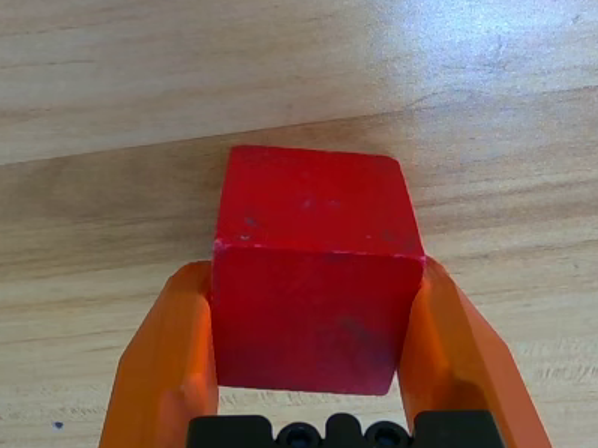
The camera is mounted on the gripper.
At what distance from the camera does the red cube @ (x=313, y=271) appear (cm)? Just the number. 11.6
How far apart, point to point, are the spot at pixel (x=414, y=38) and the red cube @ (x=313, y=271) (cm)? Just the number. 5.5
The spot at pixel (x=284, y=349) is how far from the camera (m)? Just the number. 0.128
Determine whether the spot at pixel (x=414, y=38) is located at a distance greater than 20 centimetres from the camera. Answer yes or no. no
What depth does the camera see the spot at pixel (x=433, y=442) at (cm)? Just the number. 7.9
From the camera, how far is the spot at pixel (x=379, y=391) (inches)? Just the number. 5.4
